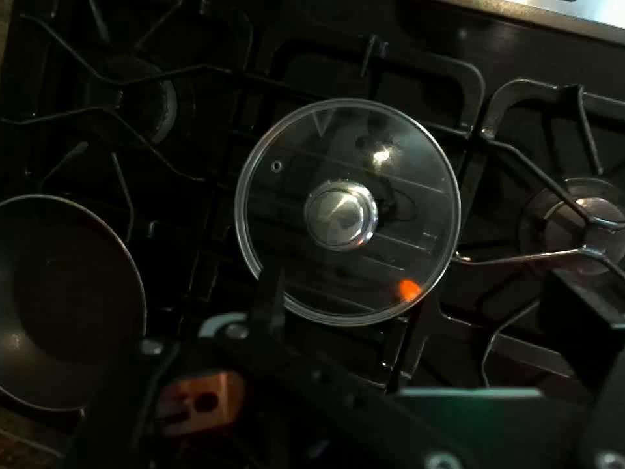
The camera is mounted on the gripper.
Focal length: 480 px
Order the surface at <6, 441> and the surface at <70, 245> by distance to the camera: which is closest?
[A] the surface at <6, 441> [B] the surface at <70, 245>
Answer: B
Estimate how far from the lens the surface at <118, 47> is.
[A] 49 cm [B] 90 cm
Answer: A
am i right that the surface at <370, 260> is further from camera than the surface at <374, 425>
[A] No [B] Yes
Answer: B
i need the depth for the surface at <379, 114>
[A] 39 cm [B] 22 cm [C] 70 cm
Answer: A
Taking depth into account, what's the distance between the surface at <439, 363> and the surface at <370, 260>?
[A] 13 cm [B] 3 cm [C] 1 cm [D] 6 cm
Answer: A
